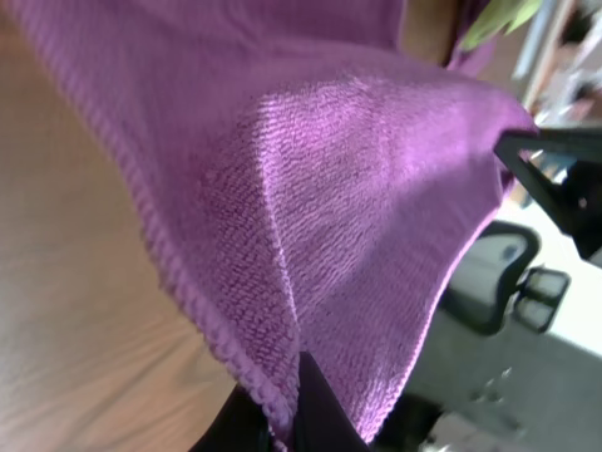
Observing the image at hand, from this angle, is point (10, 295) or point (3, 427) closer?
point (10, 295)

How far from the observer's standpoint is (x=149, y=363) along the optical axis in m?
0.279

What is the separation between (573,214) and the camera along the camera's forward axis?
267 millimetres

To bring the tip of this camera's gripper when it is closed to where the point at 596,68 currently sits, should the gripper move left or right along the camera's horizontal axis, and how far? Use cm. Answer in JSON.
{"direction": "right", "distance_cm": 83.7}

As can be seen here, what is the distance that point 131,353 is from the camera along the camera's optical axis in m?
0.260

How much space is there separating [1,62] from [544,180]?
1.007 feet

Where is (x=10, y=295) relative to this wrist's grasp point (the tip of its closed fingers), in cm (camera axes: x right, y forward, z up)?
(-12.8, 8.4, 0.2)

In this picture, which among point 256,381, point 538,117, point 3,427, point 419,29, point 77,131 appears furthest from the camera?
point 538,117

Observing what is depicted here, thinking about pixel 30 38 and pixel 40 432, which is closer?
pixel 30 38

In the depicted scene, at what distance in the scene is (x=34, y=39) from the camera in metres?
0.147

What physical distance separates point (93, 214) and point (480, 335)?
194.0 cm

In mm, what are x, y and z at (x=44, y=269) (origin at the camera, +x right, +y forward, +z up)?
(-123, 188, -21)

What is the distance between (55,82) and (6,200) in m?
0.053

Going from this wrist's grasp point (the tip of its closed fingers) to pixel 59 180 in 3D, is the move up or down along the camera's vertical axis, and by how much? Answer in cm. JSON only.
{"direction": "up", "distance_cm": 5.5}

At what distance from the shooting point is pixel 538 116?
1.133 metres

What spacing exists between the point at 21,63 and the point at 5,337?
0.410 ft

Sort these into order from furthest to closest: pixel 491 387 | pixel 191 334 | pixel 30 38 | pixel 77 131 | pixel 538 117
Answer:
pixel 491 387 > pixel 538 117 > pixel 191 334 > pixel 77 131 > pixel 30 38

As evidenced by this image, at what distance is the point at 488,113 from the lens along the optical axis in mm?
263

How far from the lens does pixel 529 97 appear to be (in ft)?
3.549

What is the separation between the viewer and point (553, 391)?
301.3 centimetres

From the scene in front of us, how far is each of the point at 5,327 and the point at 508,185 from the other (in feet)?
1.021

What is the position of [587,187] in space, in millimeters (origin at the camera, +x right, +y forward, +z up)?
(178, 261, 24)

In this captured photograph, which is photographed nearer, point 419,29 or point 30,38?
point 30,38

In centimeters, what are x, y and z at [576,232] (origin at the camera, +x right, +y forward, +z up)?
(17.5, 26.7, -0.4)

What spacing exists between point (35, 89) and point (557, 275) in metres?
1.955

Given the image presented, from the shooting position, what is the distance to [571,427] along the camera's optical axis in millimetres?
2959

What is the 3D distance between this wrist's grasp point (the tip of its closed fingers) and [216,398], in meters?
0.319
